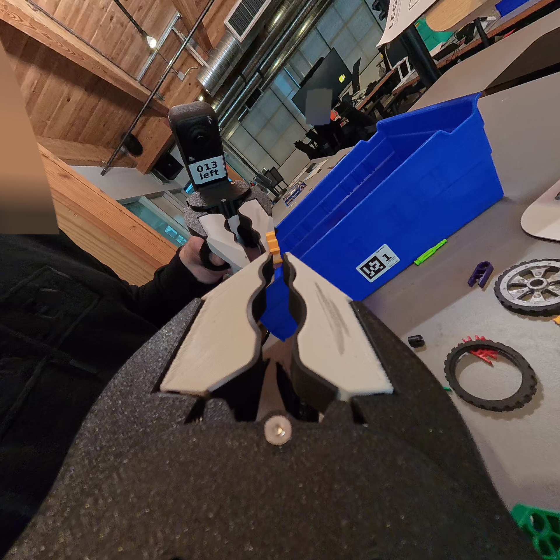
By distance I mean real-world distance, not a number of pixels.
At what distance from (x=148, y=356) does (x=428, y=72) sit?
116.3 cm

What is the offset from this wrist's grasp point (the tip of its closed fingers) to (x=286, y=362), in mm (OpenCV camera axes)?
(8, 130, 177)

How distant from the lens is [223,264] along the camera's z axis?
0.876ft

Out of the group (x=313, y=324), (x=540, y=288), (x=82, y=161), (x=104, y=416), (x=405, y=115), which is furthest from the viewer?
(x=82, y=161)

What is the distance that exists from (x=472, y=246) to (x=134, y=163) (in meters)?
5.910

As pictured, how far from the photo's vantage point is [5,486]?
0.522 ft

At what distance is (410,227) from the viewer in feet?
0.786

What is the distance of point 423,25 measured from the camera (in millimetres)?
2134

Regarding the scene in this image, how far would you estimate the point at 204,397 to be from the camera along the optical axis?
6.2 centimetres

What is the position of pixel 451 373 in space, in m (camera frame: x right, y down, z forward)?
(0.120, 0.066, 0.165)

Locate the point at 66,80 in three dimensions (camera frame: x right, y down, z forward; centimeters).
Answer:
(-247.1, -231.3, 271.8)

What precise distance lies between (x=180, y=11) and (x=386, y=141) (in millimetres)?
4729

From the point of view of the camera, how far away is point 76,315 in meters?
0.249

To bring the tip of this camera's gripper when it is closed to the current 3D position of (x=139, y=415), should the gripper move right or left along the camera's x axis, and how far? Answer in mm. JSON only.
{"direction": "left", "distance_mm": 35}

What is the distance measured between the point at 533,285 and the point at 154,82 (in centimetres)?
546.9

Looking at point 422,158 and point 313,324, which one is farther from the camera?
point 422,158

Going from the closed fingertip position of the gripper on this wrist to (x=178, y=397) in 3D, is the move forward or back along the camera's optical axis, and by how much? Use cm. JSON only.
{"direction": "back", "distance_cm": 9.1}

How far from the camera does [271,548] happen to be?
37 millimetres

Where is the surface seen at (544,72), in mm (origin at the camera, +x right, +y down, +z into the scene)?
(358, -281, 318)

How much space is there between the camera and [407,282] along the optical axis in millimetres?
256

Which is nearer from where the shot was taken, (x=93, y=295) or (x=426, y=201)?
(x=426, y=201)

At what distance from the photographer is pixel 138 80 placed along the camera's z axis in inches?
141.13

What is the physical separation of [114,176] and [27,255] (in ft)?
15.268

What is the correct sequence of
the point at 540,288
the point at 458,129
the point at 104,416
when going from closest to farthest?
1. the point at 104,416
2. the point at 540,288
3. the point at 458,129

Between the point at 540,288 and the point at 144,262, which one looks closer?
the point at 540,288

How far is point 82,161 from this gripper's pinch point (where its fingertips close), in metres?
4.521

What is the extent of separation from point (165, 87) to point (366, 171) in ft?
16.853
